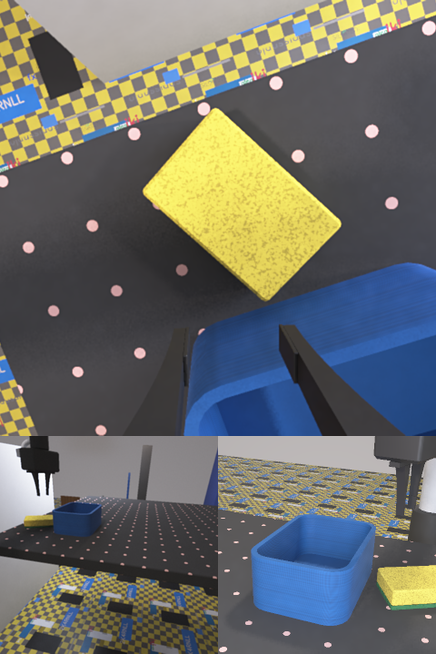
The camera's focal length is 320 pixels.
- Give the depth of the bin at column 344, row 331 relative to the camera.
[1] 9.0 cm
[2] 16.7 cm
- [2]
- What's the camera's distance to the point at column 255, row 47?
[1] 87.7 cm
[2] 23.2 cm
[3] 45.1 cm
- [1]
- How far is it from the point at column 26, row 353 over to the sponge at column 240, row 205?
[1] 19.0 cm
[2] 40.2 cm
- [1]
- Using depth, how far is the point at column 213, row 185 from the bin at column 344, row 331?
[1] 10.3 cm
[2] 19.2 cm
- [1]
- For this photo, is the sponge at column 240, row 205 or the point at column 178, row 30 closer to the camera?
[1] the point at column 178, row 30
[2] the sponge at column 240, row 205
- [2]
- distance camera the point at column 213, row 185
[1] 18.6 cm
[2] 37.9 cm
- [1]
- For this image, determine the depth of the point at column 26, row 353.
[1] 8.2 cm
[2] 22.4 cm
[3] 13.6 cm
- [2]
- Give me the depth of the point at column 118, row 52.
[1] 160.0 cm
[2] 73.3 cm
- [2]
